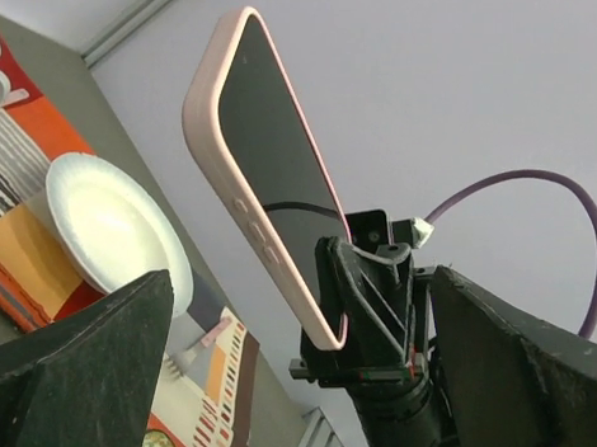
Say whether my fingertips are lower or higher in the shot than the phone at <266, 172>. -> Lower
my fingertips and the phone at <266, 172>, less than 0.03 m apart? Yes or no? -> No
